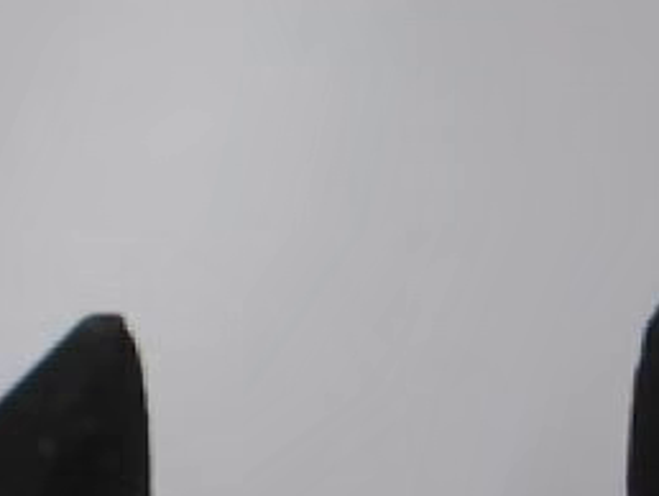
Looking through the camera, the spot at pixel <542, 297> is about 0.328 m away.
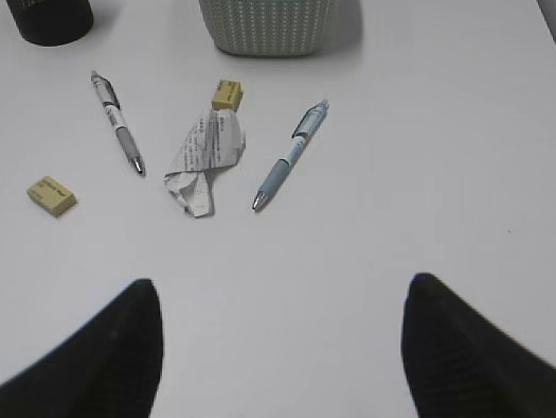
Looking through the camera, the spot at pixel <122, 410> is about 0.095 m away.
